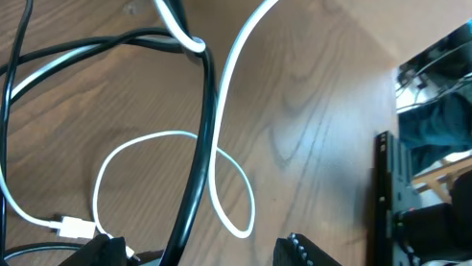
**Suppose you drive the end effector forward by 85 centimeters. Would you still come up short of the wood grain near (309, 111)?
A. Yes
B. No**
B.

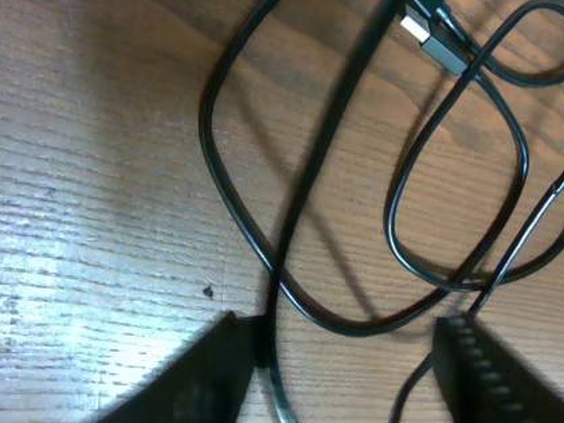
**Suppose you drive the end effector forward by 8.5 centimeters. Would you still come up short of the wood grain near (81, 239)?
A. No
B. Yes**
A.

